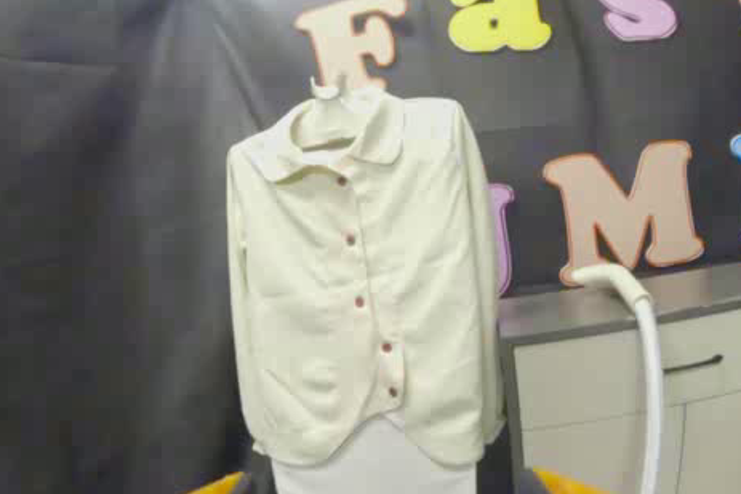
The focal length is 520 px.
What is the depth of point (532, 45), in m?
1.039
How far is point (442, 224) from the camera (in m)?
0.748
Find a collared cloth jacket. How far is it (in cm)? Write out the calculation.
Location: (360, 216)
Endpoints: (231, 281), (496, 271)
Apparent size = √((496 − 231)² + (281 − 271)²) = 265 px
Actual size ≈ 42.4 cm
Depth = focal length × actual size / apparent size = 520 × 42.4 / 265 = 83.2 cm
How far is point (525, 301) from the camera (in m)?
0.960
